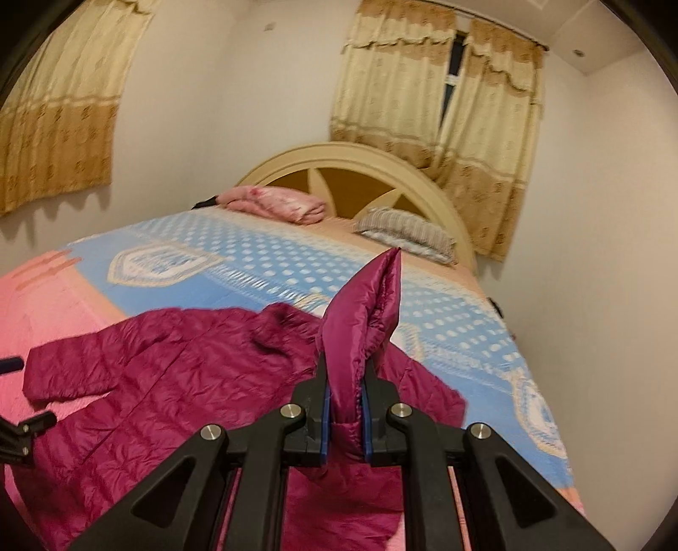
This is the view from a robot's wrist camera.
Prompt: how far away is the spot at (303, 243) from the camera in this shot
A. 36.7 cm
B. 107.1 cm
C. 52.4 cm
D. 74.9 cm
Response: B

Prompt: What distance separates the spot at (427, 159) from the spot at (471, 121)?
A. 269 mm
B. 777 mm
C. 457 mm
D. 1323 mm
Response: C

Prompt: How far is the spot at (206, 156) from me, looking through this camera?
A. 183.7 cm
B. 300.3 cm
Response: A

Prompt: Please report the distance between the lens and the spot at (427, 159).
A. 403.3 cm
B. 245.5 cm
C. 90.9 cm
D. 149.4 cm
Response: D

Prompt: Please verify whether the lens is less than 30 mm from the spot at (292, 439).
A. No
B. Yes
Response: A

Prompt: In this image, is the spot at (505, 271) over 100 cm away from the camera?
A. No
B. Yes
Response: B

